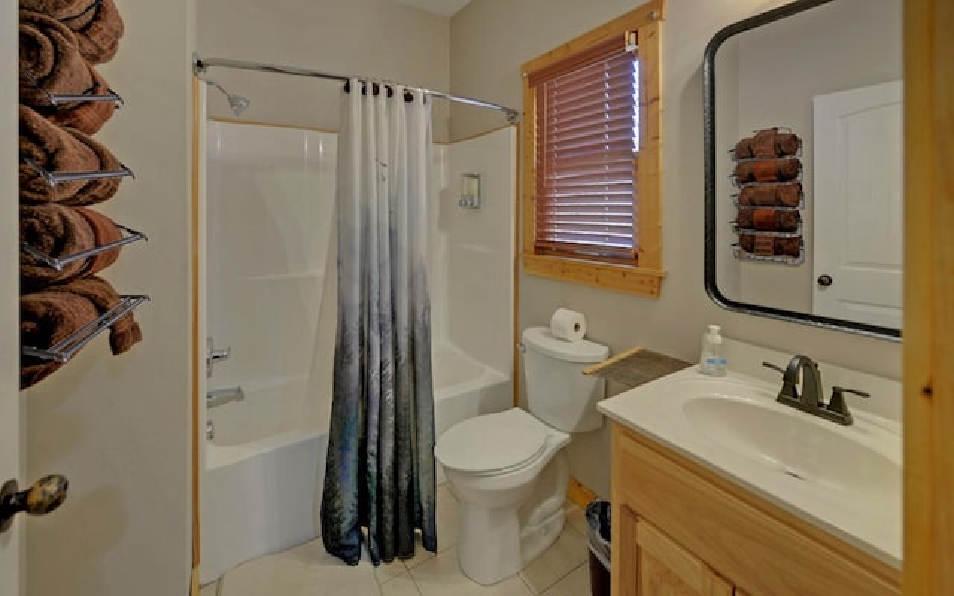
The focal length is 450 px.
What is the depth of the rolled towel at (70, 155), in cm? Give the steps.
Opposite edges: (19, 167), (122, 167)
Real size ≈ 13.4 cm
Size in pixels = 122 - 19 = 103 px
Distance = focal length · real size / size in pixels = 450 · 13.4 / 103 = 58.5 cm
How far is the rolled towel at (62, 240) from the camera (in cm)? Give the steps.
Opposite edges: (19, 236), (122, 236)
Real size ≈ 14.0 cm
Size in pixels = 122 - 19 = 103 px
Distance = focal length · real size / size in pixels = 450 · 14.0 / 103 = 61.2 cm
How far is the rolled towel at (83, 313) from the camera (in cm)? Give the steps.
Opposite edges: (20, 317), (150, 298)
Real size ≈ 21.2 cm
Size in pixels = √((150 - 20)² + (317 - 298)²) = 131 px
Distance = focal length · real size / size in pixels = 450 · 21.2 / 131 = 72.8 cm
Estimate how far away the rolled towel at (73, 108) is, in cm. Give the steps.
Opposite edges: (53, 121), (100, 74)
Real size ≈ 10.1 cm
Size in pixels = √((100 - 53)² + (121 - 74)²) = 66 px
Distance = focal length · real size / size in pixels = 450 · 10.1 / 66 = 68.9 cm
